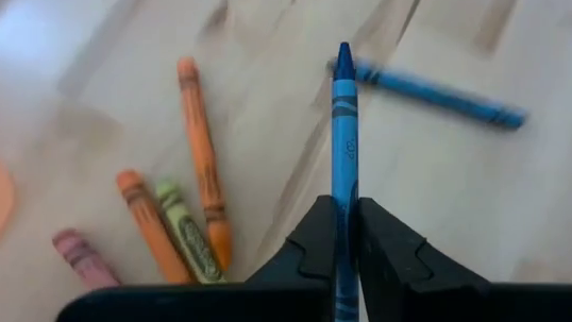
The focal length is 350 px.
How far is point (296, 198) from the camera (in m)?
0.148
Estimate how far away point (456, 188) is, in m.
0.151
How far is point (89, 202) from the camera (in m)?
0.144
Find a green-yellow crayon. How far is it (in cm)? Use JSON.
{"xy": [183, 230], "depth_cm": 13.7}
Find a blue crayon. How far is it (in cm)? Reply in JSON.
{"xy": [345, 91], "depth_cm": 10.4}
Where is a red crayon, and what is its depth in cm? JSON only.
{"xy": [82, 256], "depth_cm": 13.6}
